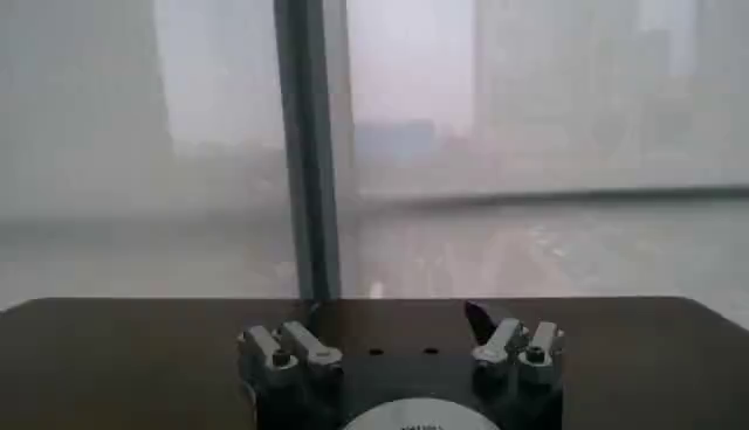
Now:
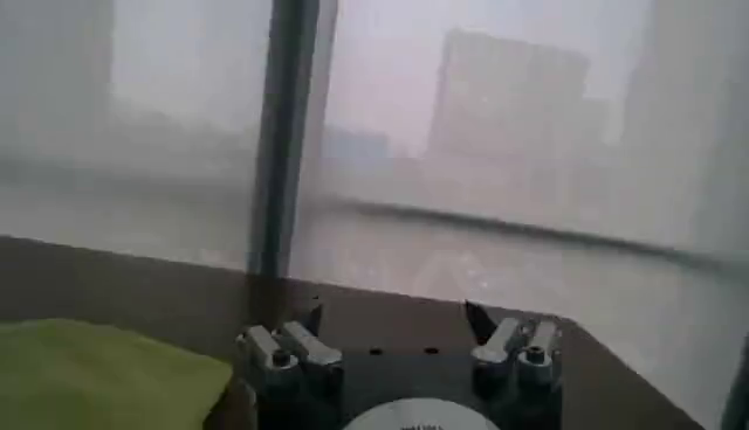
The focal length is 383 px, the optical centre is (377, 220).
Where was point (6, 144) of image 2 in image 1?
[57, 207]
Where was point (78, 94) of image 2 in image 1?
[108, 144]
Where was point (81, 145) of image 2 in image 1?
[119, 194]
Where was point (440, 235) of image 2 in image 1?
[503, 218]
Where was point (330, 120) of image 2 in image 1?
[360, 117]
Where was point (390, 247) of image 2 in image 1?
[448, 241]
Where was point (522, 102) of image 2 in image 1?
[574, 45]
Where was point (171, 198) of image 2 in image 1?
[212, 230]
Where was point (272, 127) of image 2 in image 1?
[297, 137]
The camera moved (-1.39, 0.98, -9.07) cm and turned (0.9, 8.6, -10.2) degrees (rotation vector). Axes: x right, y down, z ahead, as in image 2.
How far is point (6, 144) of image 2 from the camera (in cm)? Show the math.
Same point in image 1: (57, 207)
Lens distortion: small
Corrected for the turn = (57, 207) rotated by (-0.9, -8.6, 10.2) degrees = (-46, 141)
Disparity in x = -46 - 6 = -52 px
Pixels from centre = -46 - 377 = -423 px
Depth = (focal length · move right - pixels from centre · move ahead) / disparity = (383 · (-1.39) - (-423) · (-9.07)) / (-52) = (-532.37 - 3836.61) / (-52) = -4368.98 / (-52) = 84.0 cm
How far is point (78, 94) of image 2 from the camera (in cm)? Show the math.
Same point in image 1: (108, 144)
Lens distortion: small
Corrected for the turn = (108, 144) rotated by (-0.9, -8.6, 10.2) degrees = (34, 83)
Disparity in x = 34 - 78 = -44 px
Pixels from centre = 34 - 377 = -343 px
Depth = (focal length · move right - pixels from centre · move ahead) / disparity = (383 · (-1.39) - (-343) · (-9.07)) / (-44) = (-532.37 - 3111.01) / (-44) = -3643.38 / (-44) = 82.8 cm
